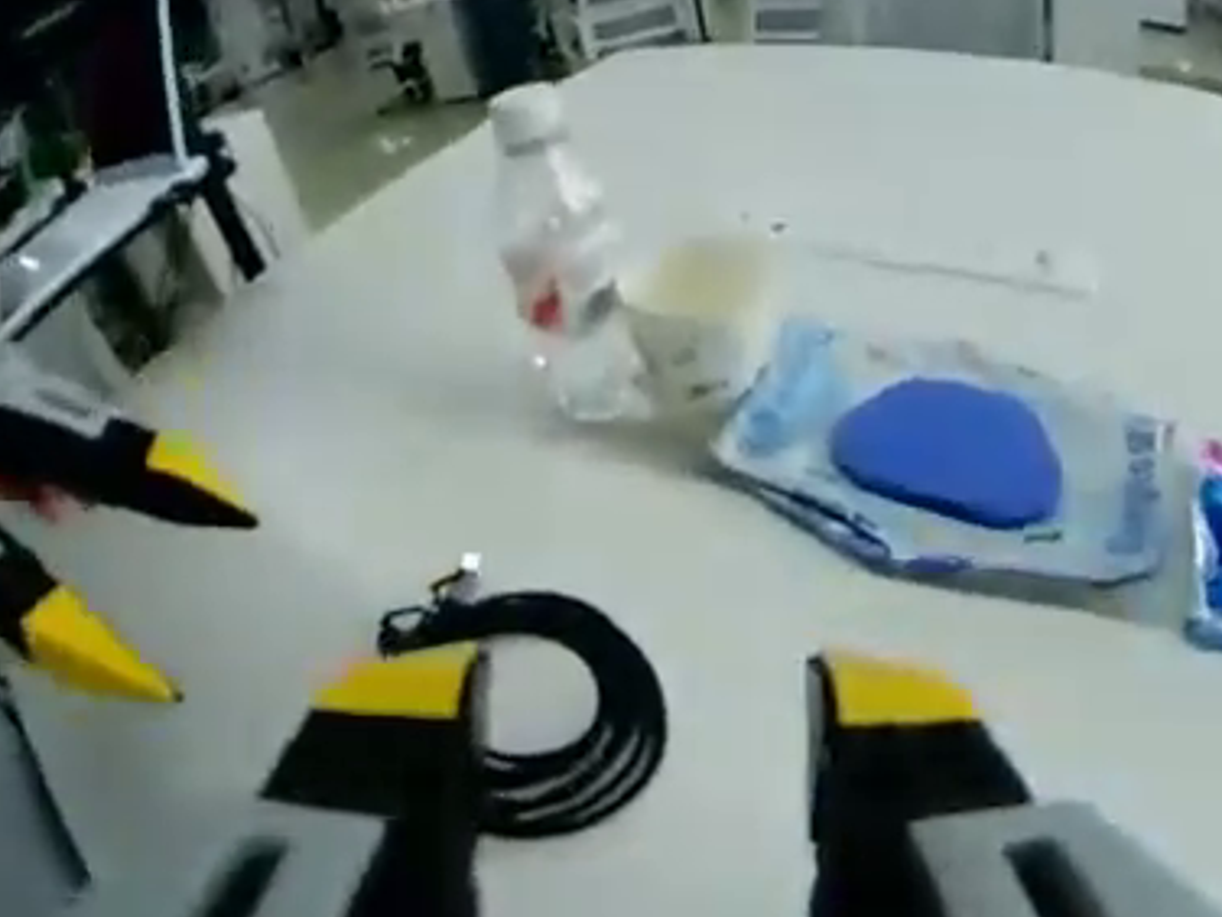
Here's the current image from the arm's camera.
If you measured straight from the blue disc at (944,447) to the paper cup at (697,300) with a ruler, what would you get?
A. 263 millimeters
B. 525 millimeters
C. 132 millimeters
C.
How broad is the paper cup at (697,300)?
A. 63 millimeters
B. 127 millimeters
A.
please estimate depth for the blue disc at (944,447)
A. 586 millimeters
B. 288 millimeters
B.
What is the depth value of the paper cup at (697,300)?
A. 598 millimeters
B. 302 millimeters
B.
